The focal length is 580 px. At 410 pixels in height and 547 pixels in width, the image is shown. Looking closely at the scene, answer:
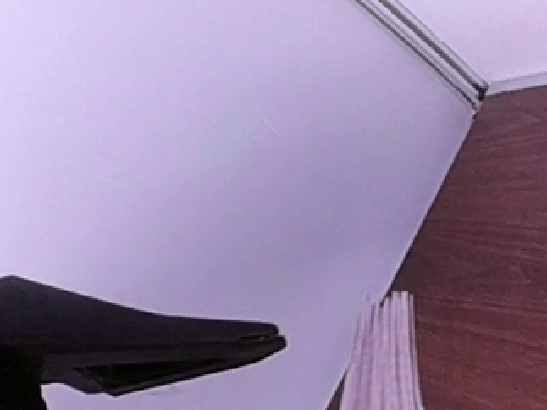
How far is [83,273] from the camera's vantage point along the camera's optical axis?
575 mm

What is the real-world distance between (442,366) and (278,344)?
1.231ft

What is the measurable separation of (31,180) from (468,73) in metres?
0.552

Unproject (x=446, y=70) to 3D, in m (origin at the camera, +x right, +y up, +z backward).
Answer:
(0.221, 0.180, -0.717)

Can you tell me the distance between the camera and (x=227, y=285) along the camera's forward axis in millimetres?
630

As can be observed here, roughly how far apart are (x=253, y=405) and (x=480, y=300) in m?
0.296

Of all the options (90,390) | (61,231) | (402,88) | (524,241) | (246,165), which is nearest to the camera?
(90,390)

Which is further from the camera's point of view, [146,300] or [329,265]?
[329,265]

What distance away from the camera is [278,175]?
2.131 ft

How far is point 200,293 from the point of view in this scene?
0.620 metres

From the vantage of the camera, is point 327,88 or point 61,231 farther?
point 327,88

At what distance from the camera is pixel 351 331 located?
67.8cm

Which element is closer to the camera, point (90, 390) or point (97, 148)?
point (90, 390)

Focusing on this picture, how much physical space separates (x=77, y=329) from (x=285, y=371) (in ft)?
1.781

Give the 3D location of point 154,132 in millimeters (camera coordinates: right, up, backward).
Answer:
(-126, 76, -599)

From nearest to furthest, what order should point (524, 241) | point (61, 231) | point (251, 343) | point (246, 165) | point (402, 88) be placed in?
point (251, 343) → point (524, 241) → point (61, 231) → point (246, 165) → point (402, 88)

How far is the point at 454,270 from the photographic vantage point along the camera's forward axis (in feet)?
1.815

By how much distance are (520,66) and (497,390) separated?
42.0cm

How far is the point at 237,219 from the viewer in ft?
2.077

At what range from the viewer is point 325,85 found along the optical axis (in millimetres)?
669

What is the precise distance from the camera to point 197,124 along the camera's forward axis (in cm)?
61.6

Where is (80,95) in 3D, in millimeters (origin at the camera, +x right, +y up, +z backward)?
(-201, 114, -570)

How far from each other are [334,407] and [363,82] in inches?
15.16
